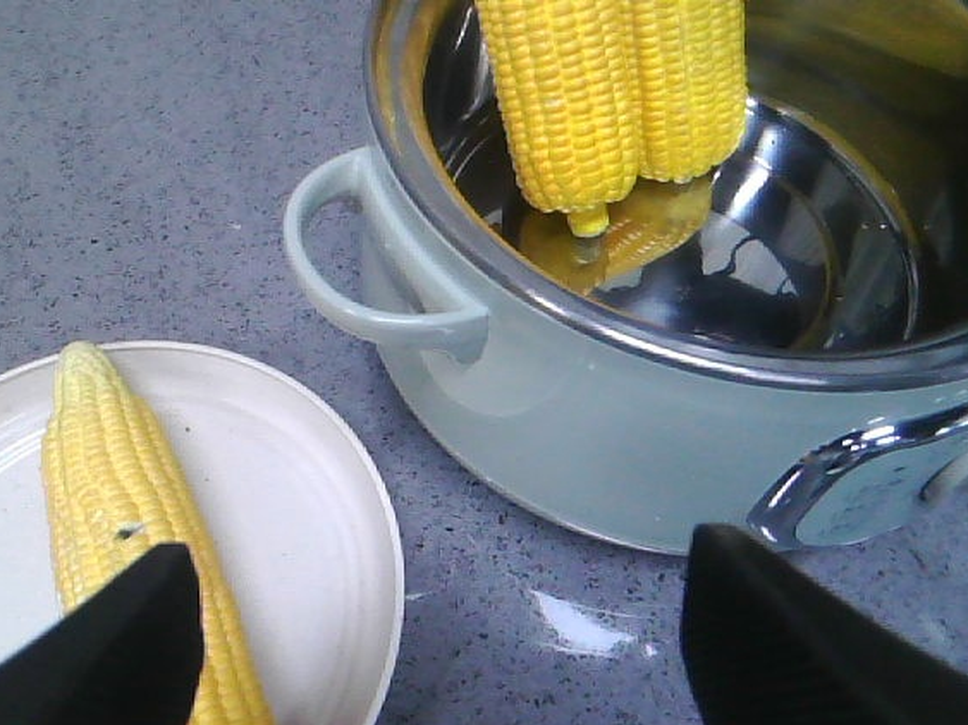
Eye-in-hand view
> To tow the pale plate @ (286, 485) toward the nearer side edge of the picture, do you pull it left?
Yes
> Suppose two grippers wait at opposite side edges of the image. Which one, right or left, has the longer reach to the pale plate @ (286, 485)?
Right
